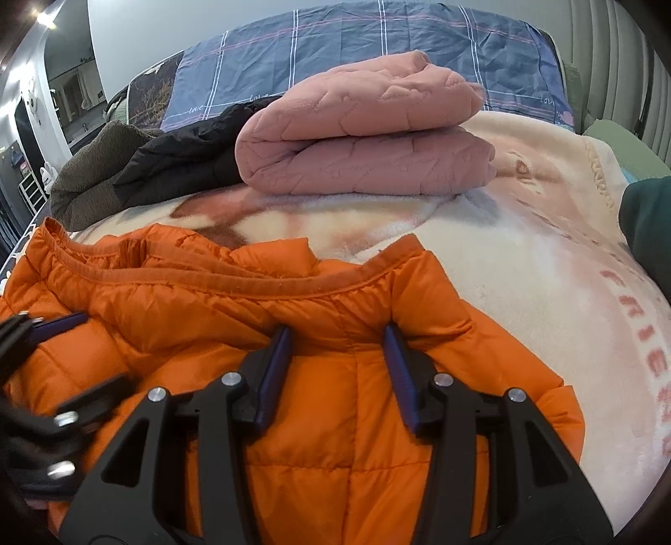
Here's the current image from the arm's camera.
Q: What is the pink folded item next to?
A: It is next to a black folded item.
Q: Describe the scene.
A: Black gripper jaws are at an orange puffy quilted garment on a bed. Behind it, a folded pink quilted item and dark folded items lie on a cream patterned blanket. A blue plaid fabric is at the far end of the bed.
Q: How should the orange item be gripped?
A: Gently, by its top edge
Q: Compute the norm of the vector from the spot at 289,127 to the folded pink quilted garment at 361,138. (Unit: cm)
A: 5.9 centimetres
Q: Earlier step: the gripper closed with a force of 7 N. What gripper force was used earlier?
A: The gripper closed with a force of 7 N.
